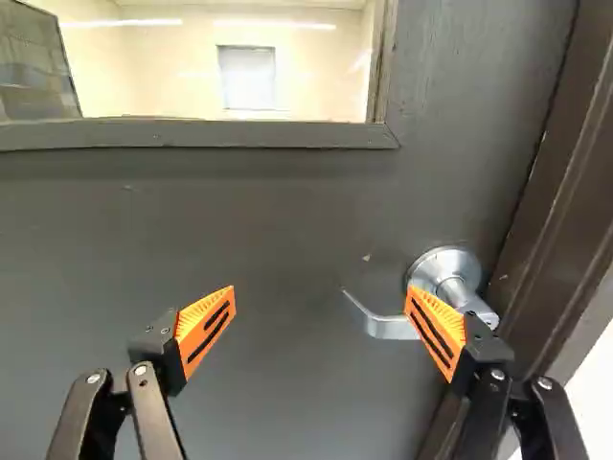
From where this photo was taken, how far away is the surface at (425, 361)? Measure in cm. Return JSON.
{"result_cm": 32.8}
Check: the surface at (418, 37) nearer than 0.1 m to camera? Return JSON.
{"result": false}
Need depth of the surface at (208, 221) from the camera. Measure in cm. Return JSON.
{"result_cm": 22.0}
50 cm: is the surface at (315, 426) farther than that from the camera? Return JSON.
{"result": false}
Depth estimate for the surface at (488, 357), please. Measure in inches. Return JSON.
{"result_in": 4.2}
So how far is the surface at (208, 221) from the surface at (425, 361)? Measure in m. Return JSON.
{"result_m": 0.344}
